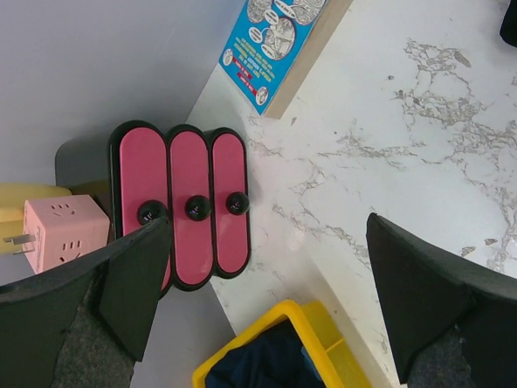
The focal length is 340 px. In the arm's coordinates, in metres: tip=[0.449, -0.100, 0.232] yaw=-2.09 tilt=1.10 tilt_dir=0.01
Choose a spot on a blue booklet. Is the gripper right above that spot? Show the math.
Blue booklet: pixel (285, 3)
Where the gripper would land: (440, 200)
Offset right in the picture ≈ -0.151 m
Offset up in the picture ≈ 0.216 m
Picture right, in the arm's axes = (cos(yaw), sin(yaw)) = (cos(-2.09), sin(-2.09)) = (-0.496, -0.868)
Picture up, in the arm's axes = (-sin(yaw), cos(yaw)) = (0.868, -0.496)
Move = offset right × picture right + offset up × picture up = -0.151 × (-0.496, -0.868) + 0.216 × (0.868, -0.496) = (0.262, 0.024) m
Target = tip + move = (0.449, -0.100) + (0.262, 0.024) = (0.711, -0.076) m
Length of the move = √(0.262² + 0.024²) = 0.263 m
Lined up (within 0.02 m)? 0.263 ≥ 0.02, so no
